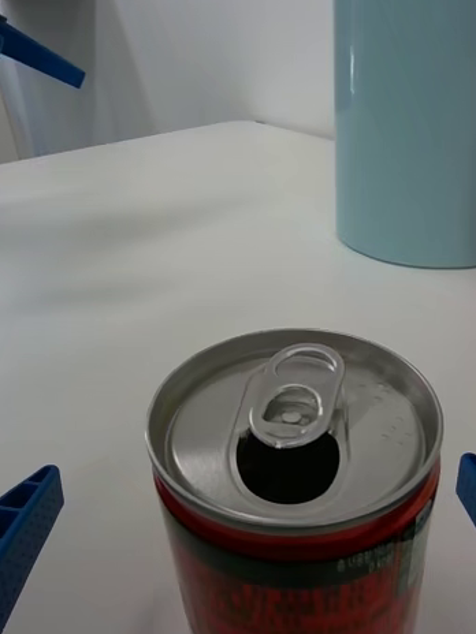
**Question:** Depth estimate for pixel (70, 268), please.
**Answer:** About 41.5 cm.

**Question:** Depth estimate for pixel (218, 208), please.
**Answer:** About 51.5 cm.

**Question:** Depth estimate for pixel (126, 571), please.
**Answer:** About 18.4 cm.

